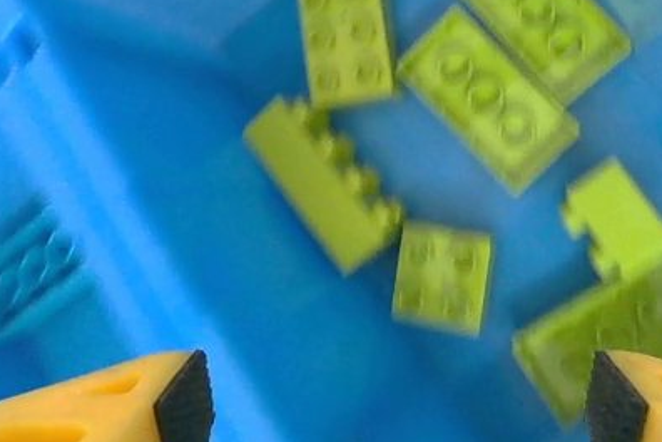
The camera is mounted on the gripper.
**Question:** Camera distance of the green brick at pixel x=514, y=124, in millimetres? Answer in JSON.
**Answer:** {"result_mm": 234}

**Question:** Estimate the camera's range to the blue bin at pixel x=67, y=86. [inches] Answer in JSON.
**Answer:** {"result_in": 6.6}

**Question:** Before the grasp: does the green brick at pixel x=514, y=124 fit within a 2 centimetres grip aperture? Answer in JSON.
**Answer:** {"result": false}

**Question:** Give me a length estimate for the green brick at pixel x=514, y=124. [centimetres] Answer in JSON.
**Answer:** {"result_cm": 6.6}

